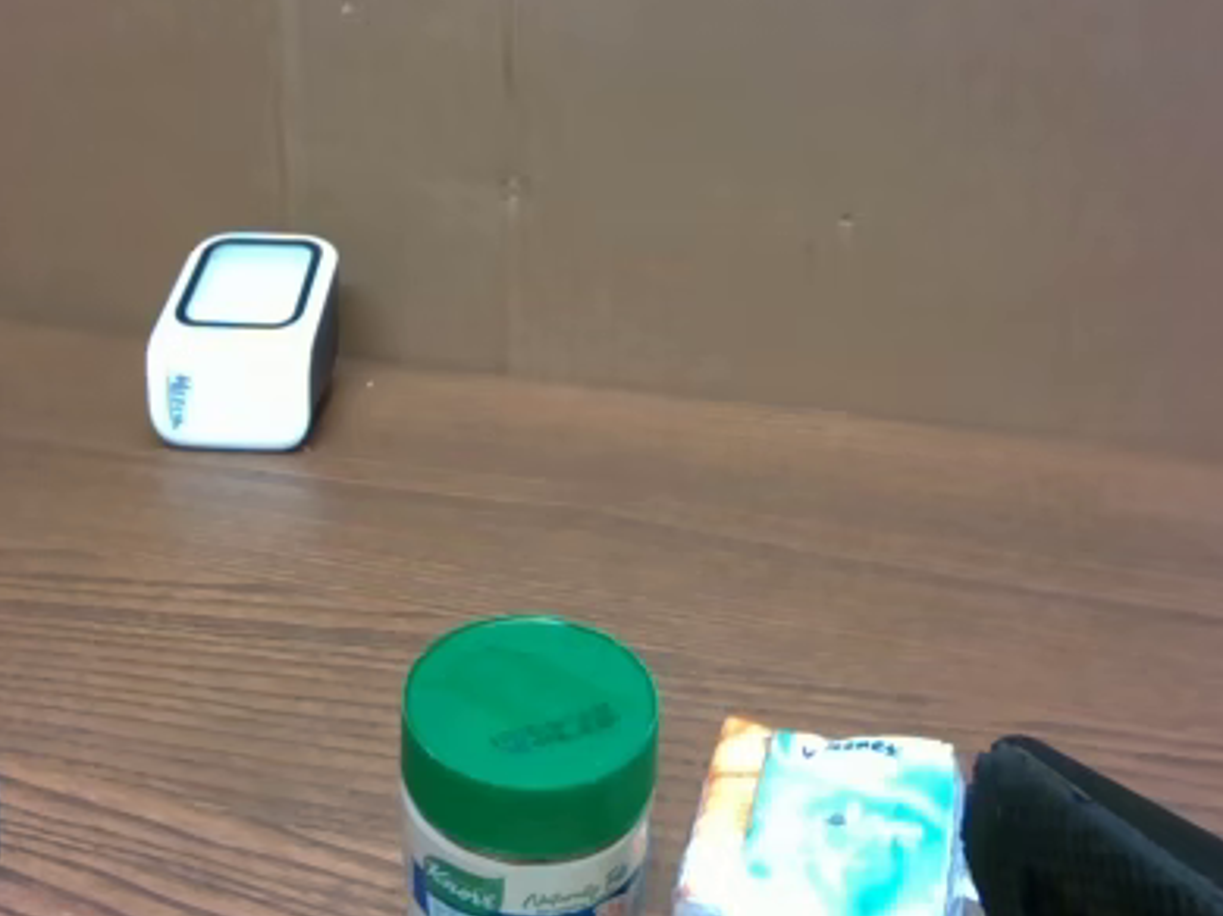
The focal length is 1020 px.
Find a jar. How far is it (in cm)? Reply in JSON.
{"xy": [528, 788], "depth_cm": 23.5}
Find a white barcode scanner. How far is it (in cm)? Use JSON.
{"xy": [246, 346], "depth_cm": 53.8}
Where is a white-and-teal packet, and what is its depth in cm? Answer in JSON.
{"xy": [835, 851], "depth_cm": 25.0}
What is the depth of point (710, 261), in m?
0.59
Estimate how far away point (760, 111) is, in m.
0.55
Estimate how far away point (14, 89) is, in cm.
68.1
